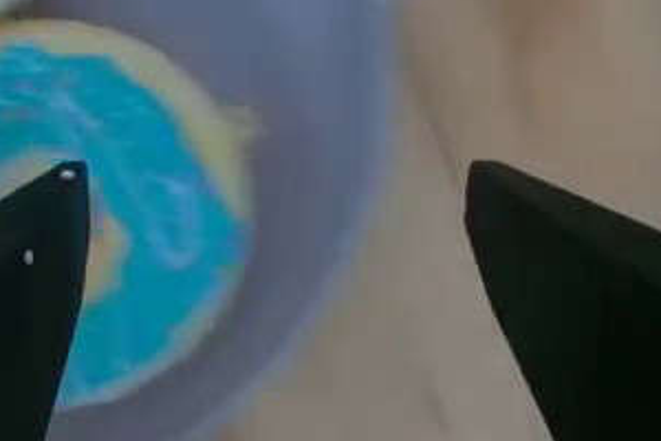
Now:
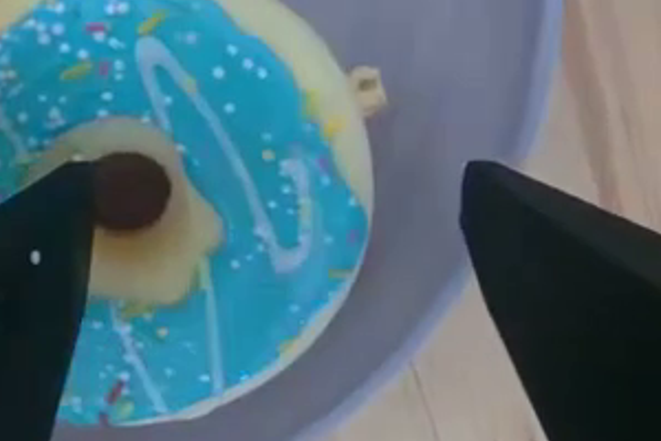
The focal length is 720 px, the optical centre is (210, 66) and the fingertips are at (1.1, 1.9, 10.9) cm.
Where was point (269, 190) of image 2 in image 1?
[159, 206]
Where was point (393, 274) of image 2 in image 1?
[276, 270]
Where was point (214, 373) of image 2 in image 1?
[123, 357]
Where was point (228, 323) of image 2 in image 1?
[131, 312]
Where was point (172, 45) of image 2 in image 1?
[81, 96]
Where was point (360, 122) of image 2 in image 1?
[235, 151]
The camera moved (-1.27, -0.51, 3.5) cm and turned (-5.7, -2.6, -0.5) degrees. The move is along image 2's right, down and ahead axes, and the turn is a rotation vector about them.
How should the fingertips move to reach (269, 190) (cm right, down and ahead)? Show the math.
Same point in image 1: (159, 206)
Lens distortion: small
Corrected for the turn = (159, 206) rotated by (5.7, 2.6, 0.5) degrees = (191, 132)
Disparity in x = 191 − 269 = -78 px
Pixels from centre = 191 − 210 = -19 px
Depth = (focal length × move right − pixels from centre × move ahead) / disparity = (720 × (-1.27) − (-19) × 3.5) / (-78) = (-914.4 − (-66.5)) / (-78) = -847.9 / (-78) = 10.9 cm
Right of the camera = (x − centre x) × depth / focal length = (269 − 210) × 10.9 / 720 = 0.9 cm
Down from the camera = (y − centre y) × depth / focal length = (190 − 66) × 10.9 / 720 = 1.9 cm
Offset = (right, down, depth) − fingertips = (0.9, 1.9, 10.9) − (1.1, 1.9, 10.9) = (-0.2, 0.0, 0.0) cm
Between the fingers? yes
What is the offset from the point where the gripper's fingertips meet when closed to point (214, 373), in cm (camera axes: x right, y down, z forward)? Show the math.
Same point in image 1: (123, 357)
Lens distortion: small
Corrected for the turn = (123, 357) rotated by (5.7, 2.6, 0.5) degrees = (156, 275)
Disparity in y = 275 − 373 = -98 px
Pixels from centre = 275 − 66 = 209 px
Depth = (focal length × move down − pixels from centre × move ahead) / disparity = (720 × (-0.51) − 209 × 3.5) / (-98) = (-367.2 − 731.5) / (-98) = -1098.7 / (-98) = 11.2 cm
Right of the camera = (x − centre x) × depth / focal length = (214 − 210) × 11.2 / 720 = 0.1 cm
Down from the camera = (y − centre y) × depth / focal length = (373 − 66) × 11.2 / 720 = 4.8 cm
Offset = (right, down, depth) − fingertips = (0.1, 4.8, 11.2) − (1.1, 1.9, 10.9) = (-1.0, 2.9, 0.3) cm
Between the fingers? no
